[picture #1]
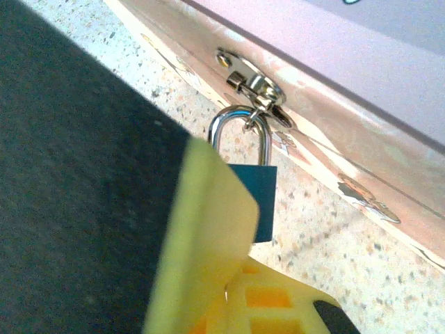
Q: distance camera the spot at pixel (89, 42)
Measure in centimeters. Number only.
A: 19.6
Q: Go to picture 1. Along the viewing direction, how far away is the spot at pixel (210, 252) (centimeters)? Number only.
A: 4.5
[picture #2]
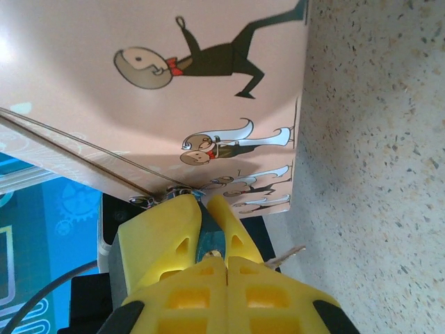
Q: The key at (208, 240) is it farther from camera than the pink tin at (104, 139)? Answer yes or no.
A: Yes.
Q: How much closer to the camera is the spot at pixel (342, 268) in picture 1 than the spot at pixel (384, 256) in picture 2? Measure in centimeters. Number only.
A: 3.8
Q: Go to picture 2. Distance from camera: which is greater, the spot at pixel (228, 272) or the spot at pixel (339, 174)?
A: spot at pixel (339, 174)
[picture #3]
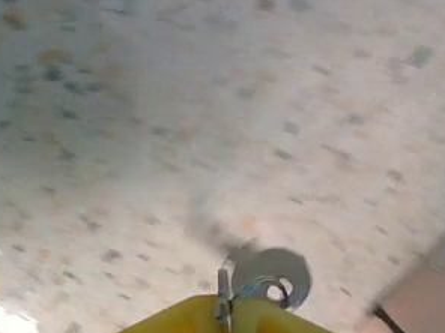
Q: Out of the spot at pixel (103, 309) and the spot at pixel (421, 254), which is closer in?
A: spot at pixel (103, 309)
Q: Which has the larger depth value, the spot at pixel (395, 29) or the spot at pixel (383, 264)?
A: spot at pixel (383, 264)
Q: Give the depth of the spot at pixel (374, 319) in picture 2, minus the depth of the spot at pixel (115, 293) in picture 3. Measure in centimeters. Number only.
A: 7.2
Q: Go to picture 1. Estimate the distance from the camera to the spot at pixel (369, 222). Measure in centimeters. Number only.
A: 12.0
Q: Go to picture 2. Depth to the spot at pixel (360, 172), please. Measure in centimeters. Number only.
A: 15.5
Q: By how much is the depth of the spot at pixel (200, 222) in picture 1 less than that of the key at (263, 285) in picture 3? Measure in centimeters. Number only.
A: 9.7
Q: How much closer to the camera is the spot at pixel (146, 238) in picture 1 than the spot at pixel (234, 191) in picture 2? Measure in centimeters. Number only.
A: 11.0
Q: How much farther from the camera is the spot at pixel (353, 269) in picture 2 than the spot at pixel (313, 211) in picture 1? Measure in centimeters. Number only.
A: 8.0
